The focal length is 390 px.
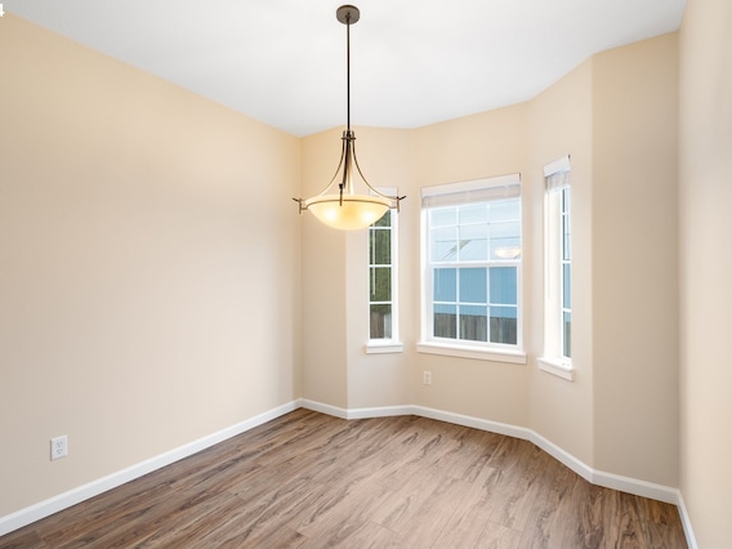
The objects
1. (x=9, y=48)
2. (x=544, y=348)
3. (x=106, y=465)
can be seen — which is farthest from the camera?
(x=544, y=348)

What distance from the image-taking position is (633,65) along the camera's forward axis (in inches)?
98.1

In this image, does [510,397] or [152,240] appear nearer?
[152,240]

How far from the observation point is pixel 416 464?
2.87m

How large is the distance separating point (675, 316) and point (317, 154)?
3.23 m

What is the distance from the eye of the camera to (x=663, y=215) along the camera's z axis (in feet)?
7.90

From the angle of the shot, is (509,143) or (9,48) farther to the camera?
(509,143)

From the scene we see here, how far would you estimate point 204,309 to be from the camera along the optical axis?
3.13 metres

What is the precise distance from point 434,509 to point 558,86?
10.1ft

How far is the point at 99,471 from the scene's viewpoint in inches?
96.6

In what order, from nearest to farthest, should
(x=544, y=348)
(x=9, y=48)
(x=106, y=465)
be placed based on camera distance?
(x=9, y=48) < (x=106, y=465) < (x=544, y=348)

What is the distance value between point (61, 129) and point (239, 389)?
7.58 feet

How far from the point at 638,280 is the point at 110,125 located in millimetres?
3564

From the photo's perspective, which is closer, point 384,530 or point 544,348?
point 384,530

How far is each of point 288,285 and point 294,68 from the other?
6.58 feet

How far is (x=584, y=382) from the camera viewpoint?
2688mm

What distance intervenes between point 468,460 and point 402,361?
3.76ft

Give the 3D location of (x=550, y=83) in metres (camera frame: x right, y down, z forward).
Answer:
(1.41, -1.47, 3.00)

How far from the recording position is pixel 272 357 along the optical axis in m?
3.76

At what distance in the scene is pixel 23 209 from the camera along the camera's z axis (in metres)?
2.15

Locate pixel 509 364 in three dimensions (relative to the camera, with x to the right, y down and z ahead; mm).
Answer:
(1238, 774, 3374)

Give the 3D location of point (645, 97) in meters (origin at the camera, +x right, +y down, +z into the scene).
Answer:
(1.74, -1.11, 2.46)

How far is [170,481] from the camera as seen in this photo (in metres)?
2.63
